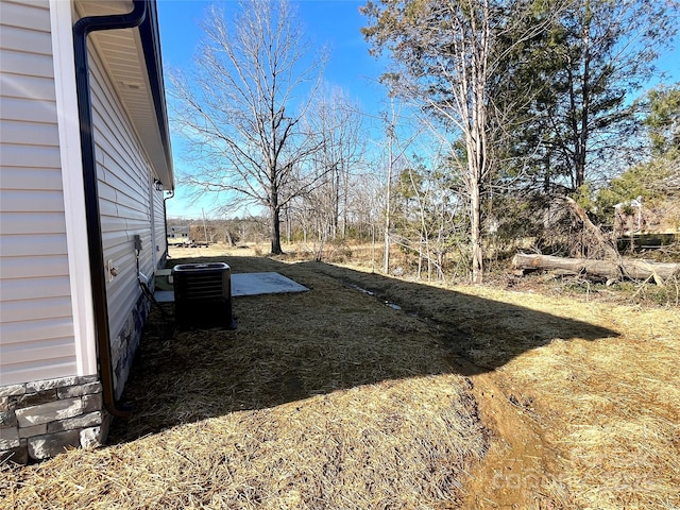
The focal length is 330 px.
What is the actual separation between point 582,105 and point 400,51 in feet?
18.4

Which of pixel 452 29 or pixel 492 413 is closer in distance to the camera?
pixel 492 413

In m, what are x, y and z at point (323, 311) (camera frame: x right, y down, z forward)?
(-0.24, 0.82, 4.81)

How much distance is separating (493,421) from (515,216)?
8.25 meters

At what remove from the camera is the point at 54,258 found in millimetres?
1661

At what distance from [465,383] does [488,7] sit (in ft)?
27.6

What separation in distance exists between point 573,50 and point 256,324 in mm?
10821

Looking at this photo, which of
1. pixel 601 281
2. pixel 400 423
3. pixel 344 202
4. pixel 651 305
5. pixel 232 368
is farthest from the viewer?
pixel 344 202

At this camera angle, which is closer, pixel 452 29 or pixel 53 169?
pixel 53 169

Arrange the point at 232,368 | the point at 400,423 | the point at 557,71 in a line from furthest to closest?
1. the point at 557,71
2. the point at 232,368
3. the point at 400,423

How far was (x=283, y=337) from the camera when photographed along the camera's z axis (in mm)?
3672

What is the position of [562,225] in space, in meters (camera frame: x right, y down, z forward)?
(5.81, -0.76, 8.72)

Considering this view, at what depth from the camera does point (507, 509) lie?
5.15 ft

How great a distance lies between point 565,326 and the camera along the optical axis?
166 inches

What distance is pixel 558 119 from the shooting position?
9.77 meters

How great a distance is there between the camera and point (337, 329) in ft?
13.1

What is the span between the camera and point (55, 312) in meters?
1.69

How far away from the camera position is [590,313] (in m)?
4.78

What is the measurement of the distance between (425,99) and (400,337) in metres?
7.18

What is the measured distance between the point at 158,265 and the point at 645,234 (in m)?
10.8

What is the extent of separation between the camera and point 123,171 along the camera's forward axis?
3.50 metres

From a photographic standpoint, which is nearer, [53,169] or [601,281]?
[53,169]

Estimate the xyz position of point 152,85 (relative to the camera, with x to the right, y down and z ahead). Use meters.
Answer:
(-1.75, -1.58, 3.12)
